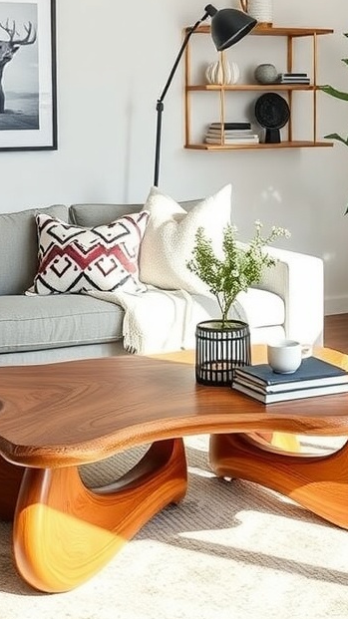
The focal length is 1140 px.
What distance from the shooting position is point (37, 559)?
9.64ft

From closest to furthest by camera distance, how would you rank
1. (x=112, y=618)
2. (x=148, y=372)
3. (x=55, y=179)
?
(x=112, y=618)
(x=148, y=372)
(x=55, y=179)

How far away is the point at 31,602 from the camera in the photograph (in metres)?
2.95

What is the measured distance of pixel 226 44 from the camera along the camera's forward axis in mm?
5268

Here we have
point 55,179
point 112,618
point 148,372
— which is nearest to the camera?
point 112,618

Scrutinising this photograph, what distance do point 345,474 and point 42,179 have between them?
285cm

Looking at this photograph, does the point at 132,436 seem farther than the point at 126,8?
No

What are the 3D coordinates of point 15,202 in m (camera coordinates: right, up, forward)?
(-0.80, 0.54, 5.70)

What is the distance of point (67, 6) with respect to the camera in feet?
18.6

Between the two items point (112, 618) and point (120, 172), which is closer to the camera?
point (112, 618)

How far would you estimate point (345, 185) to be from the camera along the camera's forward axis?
6689mm

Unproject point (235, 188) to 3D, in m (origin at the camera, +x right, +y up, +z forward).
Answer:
(0.35, 0.67, 6.31)

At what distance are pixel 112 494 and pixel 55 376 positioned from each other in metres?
0.44

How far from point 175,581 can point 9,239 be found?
2.30 metres

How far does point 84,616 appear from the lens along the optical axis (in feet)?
9.46

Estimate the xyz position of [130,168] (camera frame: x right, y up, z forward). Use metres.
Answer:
(-0.23, 0.74, 5.94)

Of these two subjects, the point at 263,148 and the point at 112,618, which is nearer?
the point at 112,618

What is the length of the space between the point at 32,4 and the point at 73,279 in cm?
157

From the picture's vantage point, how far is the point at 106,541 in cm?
315

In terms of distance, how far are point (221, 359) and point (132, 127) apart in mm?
2763

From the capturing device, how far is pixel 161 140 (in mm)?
5990

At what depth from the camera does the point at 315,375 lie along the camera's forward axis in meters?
3.27

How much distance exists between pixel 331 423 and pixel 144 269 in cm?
211
